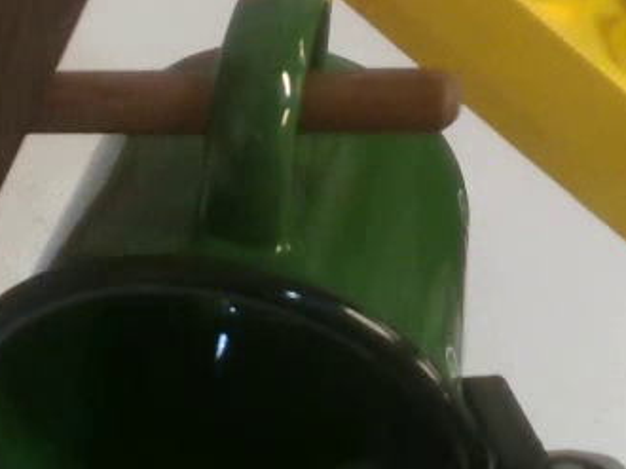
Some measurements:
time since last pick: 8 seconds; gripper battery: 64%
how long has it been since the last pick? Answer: 8 seconds
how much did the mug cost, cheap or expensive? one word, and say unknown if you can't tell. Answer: unknown
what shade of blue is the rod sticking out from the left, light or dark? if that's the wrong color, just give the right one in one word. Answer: brown
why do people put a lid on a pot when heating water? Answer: it traps the heat so the water boils faster.
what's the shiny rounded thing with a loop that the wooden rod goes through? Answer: it's a glossy ceramic mug hanging by its handle.
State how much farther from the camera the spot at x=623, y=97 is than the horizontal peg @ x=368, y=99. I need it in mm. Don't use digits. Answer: seven hundred twenty-one millimetres
